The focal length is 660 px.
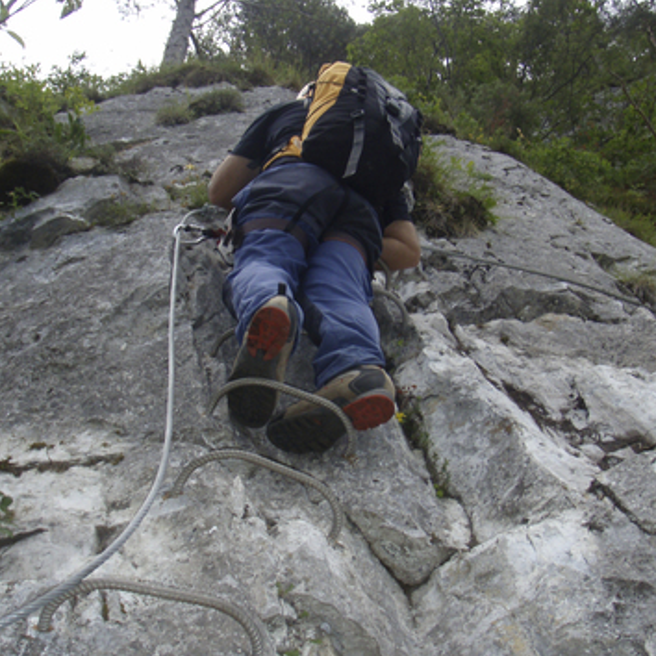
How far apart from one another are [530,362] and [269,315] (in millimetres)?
1848

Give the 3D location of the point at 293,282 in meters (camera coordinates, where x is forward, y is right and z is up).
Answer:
(3.15, -0.16, 0.21)

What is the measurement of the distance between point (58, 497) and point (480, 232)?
3.99 metres

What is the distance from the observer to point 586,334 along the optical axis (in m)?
4.16

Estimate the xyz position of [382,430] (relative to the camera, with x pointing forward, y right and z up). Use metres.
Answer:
(3.11, 0.26, -0.48)

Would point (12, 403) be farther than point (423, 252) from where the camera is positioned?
No

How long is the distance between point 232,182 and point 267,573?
2.43 meters

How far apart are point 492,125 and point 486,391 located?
6819 mm

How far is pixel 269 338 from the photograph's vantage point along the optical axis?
2.71 meters

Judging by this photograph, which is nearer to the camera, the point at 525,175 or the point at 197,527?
the point at 197,527

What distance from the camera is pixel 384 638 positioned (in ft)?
7.39

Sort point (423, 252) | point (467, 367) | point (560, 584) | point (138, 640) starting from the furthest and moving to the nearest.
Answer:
point (423, 252) > point (467, 367) > point (560, 584) > point (138, 640)

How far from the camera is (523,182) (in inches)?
265

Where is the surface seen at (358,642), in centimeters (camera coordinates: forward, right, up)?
(219, 10, -105)

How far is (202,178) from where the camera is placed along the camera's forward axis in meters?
5.36

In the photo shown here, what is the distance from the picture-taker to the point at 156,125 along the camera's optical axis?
6.99 metres

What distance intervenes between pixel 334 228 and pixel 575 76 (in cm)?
872

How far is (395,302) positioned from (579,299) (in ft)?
4.70

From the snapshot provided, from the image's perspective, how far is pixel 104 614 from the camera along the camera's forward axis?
198 cm

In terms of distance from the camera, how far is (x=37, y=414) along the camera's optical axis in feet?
9.77

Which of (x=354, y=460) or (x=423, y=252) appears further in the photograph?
(x=423, y=252)

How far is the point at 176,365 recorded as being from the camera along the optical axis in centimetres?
321

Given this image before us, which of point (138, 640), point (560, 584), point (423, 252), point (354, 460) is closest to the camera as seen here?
point (138, 640)
